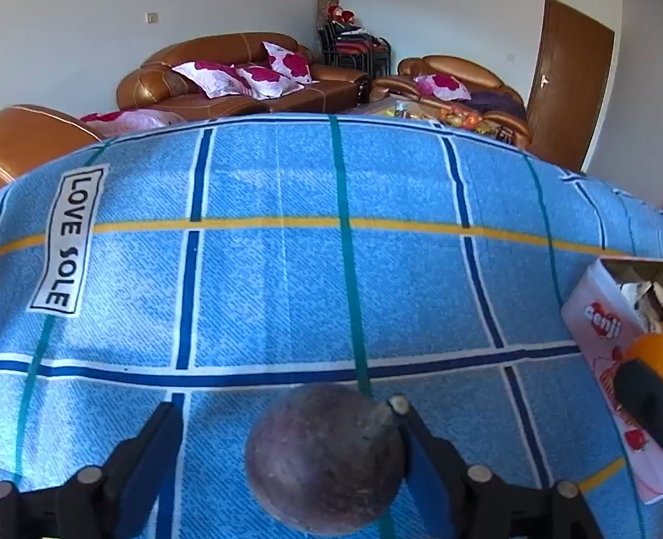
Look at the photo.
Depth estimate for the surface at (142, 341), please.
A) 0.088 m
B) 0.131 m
B
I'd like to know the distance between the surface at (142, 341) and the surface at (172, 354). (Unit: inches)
0.7 in
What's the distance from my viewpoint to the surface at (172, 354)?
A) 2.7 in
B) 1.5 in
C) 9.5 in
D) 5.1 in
D
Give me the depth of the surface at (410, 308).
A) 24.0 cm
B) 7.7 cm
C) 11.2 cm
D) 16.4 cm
D
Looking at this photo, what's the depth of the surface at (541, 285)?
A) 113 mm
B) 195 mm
B
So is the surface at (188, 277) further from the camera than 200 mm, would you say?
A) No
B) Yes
A
